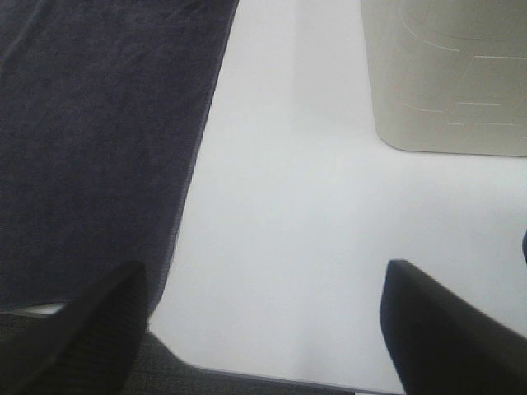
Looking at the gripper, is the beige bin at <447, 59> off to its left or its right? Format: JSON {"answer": "right"}
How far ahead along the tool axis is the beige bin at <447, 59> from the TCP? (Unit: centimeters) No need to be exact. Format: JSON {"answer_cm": 22}
